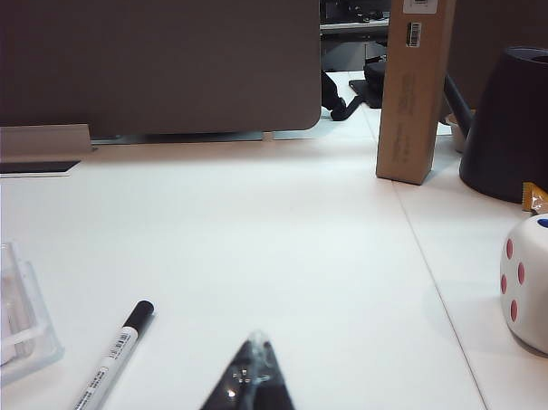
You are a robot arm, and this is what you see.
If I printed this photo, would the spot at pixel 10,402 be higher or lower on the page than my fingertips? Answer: Lower
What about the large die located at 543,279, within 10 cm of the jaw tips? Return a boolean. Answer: False
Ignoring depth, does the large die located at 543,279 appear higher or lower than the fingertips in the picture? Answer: Higher
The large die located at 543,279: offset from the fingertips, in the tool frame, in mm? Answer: right: 176, down: 118, forward: 152
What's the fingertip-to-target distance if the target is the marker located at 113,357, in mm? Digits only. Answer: 265
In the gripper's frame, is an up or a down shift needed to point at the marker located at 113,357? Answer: down
